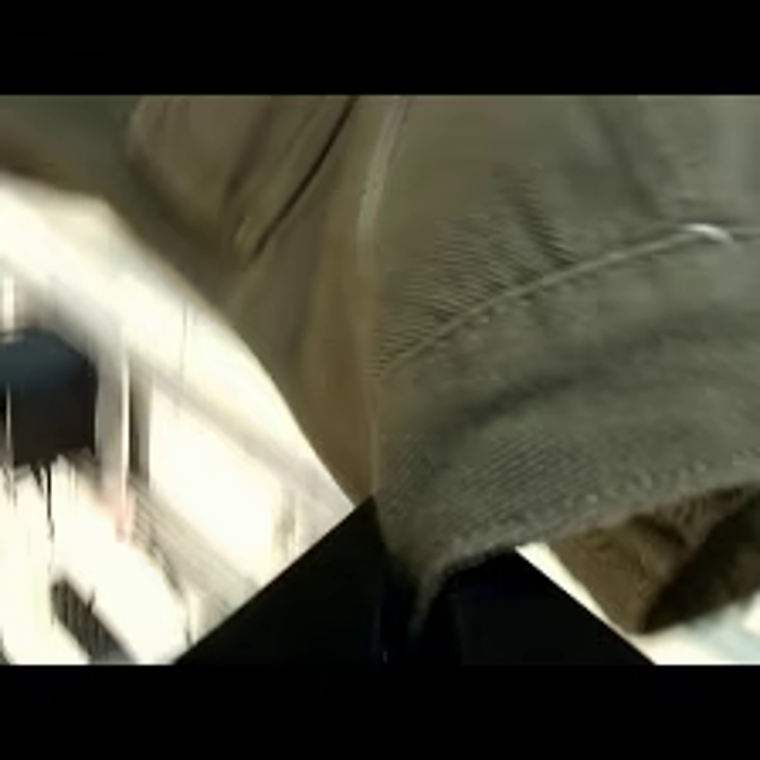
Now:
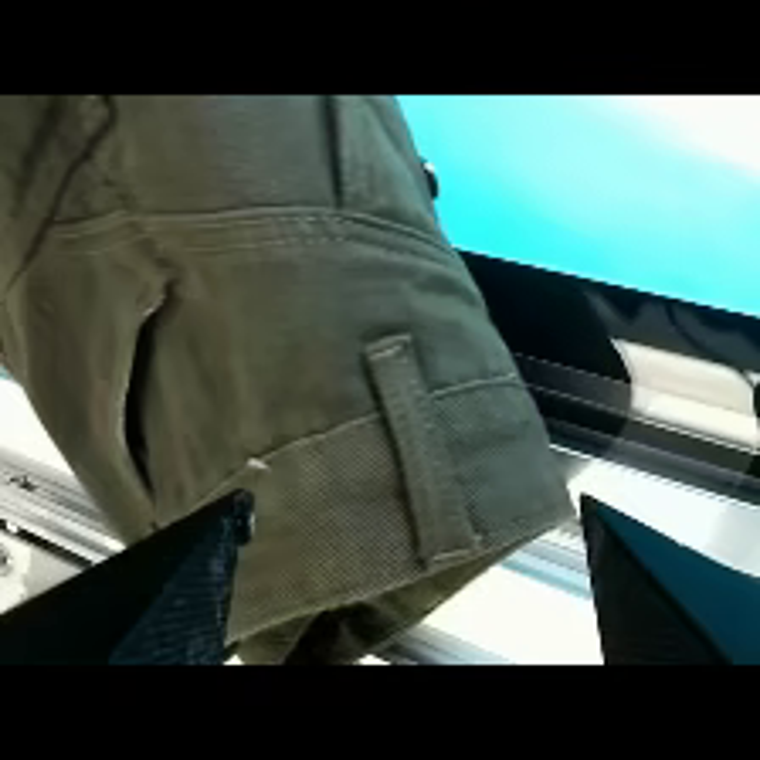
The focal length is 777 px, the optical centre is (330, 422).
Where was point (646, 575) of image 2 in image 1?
on the gripper
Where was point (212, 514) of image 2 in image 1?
on the gripper
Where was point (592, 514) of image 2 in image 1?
on the gripper
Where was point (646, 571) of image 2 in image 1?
on the gripper
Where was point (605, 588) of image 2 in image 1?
on the gripper
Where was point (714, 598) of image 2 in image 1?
on the gripper
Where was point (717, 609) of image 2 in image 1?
on the gripper
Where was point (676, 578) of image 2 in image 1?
on the gripper
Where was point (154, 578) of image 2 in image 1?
on the gripper
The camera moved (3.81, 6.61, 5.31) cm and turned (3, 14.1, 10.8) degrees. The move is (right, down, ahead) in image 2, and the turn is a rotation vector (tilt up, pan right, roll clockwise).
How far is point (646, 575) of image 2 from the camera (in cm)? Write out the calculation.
Match in image 1: it moves with the camera, so can't triangulate
Depth ≈ 13.1 cm
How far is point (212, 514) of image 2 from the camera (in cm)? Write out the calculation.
Match in image 1: it moves with the camera, so can't triangulate
Depth ≈ 15.1 cm
